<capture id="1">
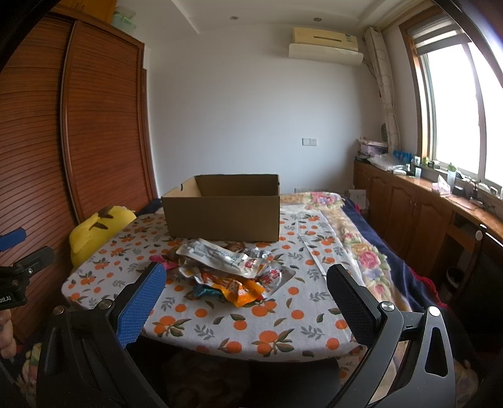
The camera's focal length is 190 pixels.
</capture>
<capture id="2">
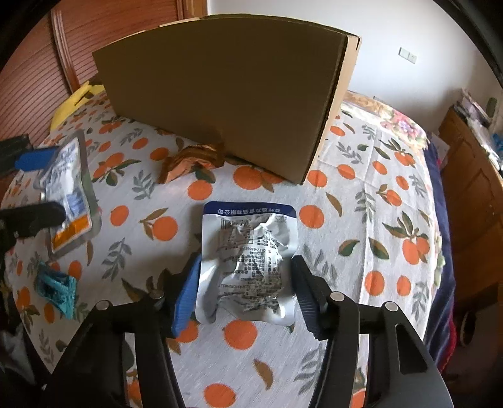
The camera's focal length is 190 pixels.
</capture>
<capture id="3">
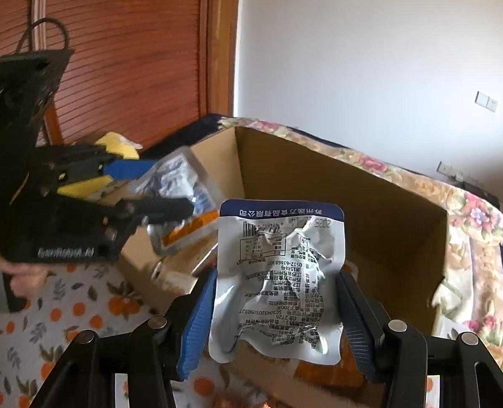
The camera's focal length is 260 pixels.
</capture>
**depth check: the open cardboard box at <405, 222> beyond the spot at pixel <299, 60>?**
No.

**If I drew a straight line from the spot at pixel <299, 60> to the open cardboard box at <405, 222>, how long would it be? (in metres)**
1.83

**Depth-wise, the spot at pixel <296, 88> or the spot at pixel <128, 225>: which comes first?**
spot at pixel <128, 225>

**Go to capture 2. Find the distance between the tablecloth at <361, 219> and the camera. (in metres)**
0.14

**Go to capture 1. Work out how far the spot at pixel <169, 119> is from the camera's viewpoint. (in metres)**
2.09

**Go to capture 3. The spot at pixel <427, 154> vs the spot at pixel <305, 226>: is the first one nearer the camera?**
No.

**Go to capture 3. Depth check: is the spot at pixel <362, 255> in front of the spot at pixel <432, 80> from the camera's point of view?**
Yes.

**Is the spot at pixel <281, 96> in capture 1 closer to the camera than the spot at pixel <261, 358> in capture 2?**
No.

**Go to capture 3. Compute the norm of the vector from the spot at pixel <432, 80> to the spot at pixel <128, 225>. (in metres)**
1.86

